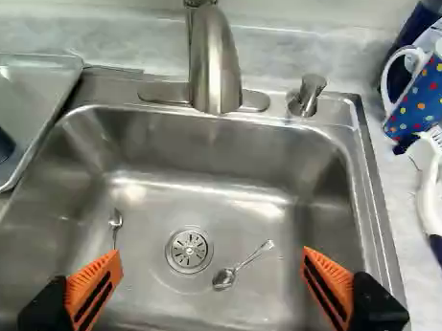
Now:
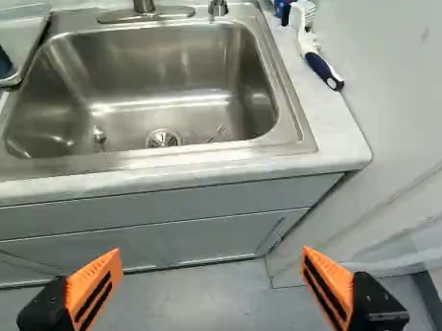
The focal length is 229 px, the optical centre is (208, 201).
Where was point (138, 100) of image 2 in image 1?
[171, 183]
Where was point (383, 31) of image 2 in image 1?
out of view
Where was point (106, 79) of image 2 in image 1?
[138, 157]
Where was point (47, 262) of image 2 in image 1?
out of view
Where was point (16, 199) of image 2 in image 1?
out of view
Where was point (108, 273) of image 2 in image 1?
on the gripper
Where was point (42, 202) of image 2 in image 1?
out of view
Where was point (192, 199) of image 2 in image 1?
out of view
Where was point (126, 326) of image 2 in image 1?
out of view
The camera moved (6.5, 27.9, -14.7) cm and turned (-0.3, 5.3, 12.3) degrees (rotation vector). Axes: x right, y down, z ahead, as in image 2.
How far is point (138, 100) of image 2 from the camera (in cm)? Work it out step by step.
Match in image 1: (171, 183)
Lens distortion: small
Corrected for the turn = (171, 183) rotated by (0.3, -5.3, -12.3) degrees = (146, 192)
Parallax in y = 192 − 100 = 92 px
Pixels from centre = 192 − 201 = -9 px
Depth = (focal length × move down − pixels from centre × move ahead) / parallax = (229 × 27.9 − (-9) × (-14.7)) / 92 = (6389.1 − 132.3) / 92 = 6256.8 / 92 = 68.0 cm
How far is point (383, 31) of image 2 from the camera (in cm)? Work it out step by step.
Match in image 1: out of view, so can't triangulate
Depth ≈ 32.3 cm
